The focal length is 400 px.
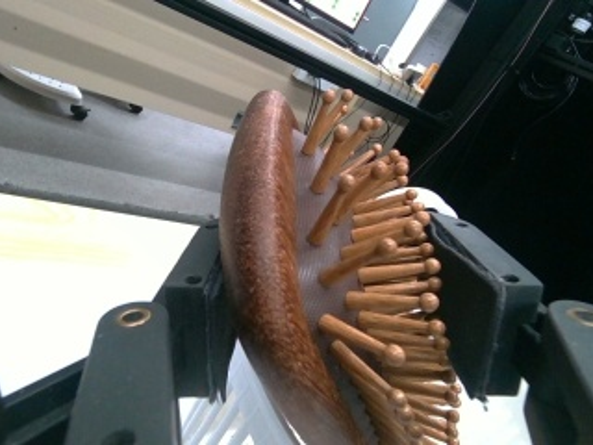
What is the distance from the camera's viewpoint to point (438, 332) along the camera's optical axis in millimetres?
83

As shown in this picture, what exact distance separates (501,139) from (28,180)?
1508 mm

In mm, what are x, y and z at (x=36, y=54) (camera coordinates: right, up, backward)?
(-691, 445, -1039)

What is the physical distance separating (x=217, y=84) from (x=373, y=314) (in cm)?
129.2

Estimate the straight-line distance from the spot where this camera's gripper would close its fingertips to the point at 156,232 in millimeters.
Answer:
263

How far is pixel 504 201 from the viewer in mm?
1366

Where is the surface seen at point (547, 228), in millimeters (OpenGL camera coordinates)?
(778, -20, -1252)

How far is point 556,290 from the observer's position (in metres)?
1.210

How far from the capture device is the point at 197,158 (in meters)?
1.837

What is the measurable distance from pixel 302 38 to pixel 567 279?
107.9 centimetres

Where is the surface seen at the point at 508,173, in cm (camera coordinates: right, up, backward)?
(71.9, 16.7, -136.9)

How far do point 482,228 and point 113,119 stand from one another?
1.565 m

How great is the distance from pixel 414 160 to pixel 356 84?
0.393 metres

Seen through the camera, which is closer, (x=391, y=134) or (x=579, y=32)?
(x=579, y=32)

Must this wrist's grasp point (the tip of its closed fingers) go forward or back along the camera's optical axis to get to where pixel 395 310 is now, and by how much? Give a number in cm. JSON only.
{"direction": "back", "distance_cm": 2.6}

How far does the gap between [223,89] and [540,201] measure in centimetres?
106.9

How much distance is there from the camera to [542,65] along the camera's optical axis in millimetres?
1234

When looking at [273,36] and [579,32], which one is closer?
[273,36]

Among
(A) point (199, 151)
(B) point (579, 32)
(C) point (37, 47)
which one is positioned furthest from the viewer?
(A) point (199, 151)

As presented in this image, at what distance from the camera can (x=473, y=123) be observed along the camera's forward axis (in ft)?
4.200

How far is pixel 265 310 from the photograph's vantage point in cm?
6.6

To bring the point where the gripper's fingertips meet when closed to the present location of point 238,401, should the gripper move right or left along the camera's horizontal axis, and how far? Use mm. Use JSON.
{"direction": "left", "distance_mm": 28}

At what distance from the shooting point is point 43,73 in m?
1.075

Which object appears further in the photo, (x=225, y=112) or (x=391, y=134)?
(x=391, y=134)

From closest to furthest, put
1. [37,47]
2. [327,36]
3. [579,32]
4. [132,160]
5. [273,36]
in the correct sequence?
[273,36] < [37,47] < [579,32] < [327,36] < [132,160]

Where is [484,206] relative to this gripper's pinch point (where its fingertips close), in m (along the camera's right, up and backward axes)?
(0.649, 0.062, -1.300)

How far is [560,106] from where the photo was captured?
125.7 centimetres
